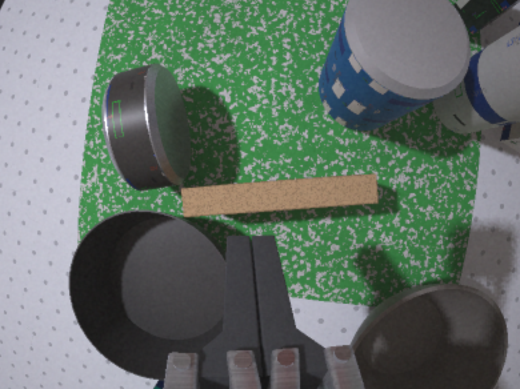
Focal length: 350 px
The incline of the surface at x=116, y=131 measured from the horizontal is 9°.
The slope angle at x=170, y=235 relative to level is 0°.
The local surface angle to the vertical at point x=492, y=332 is 17°.
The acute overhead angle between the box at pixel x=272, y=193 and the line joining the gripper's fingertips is 4°.
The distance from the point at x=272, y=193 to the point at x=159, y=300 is 0.15 m.
